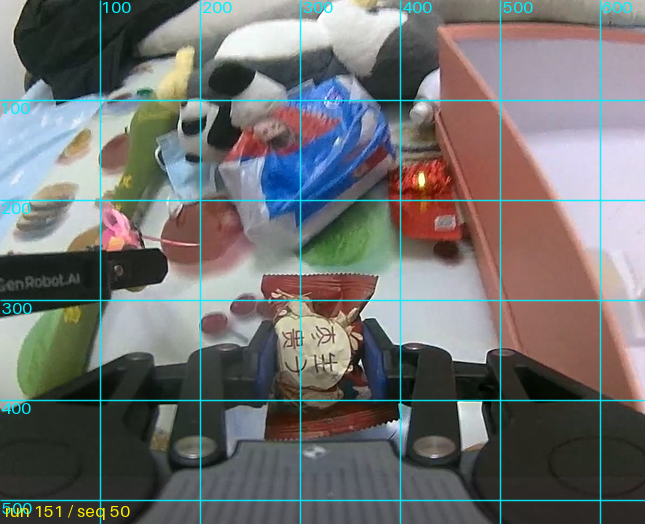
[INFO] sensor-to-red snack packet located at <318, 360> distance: 12.8 cm
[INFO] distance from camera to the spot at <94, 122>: 55.4 cm
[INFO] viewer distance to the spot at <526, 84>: 32.8 cm
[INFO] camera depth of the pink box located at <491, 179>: 23.2 cm
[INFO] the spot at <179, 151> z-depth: 40.2 cm
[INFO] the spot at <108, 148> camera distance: 48.9 cm
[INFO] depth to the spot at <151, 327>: 29.5 cm
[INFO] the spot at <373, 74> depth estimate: 38.4 cm
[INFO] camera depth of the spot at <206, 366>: 8.6 cm
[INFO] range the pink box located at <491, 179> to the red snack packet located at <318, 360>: 16.9 cm
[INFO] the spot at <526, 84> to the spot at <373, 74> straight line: 15.7 cm
